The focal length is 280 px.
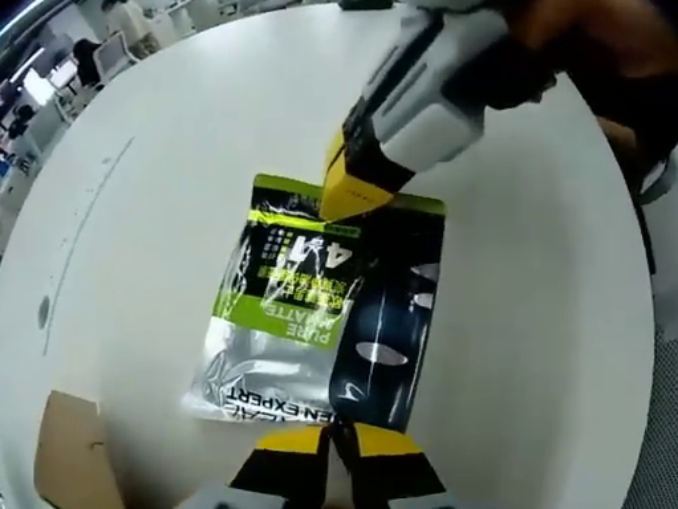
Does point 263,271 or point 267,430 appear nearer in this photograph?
point 267,430

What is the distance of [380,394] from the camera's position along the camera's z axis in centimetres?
11.5

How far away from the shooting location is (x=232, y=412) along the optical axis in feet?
0.397

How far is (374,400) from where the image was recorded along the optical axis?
11.4 centimetres

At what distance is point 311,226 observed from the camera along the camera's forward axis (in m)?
0.159

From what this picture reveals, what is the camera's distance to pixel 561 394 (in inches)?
4.08

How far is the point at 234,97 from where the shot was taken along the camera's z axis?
250mm

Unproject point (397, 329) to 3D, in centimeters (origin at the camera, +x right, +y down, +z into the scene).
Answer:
(2.8, 3.5, 12.8)

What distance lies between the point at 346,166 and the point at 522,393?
140mm

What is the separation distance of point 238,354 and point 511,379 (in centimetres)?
14.5

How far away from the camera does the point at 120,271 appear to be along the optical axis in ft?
0.588

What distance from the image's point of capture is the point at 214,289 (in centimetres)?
15.7

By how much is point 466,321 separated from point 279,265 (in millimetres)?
104

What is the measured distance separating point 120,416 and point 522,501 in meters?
0.268

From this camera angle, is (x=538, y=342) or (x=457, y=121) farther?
(x=538, y=342)

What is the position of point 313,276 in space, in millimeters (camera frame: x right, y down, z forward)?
(-13, 11, 146)

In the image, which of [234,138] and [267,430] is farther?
[234,138]

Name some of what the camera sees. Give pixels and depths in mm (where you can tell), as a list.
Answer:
- soft foil pouch (308, 314): 138 mm
- box (73, 479)
- white table (155, 228): 189 mm
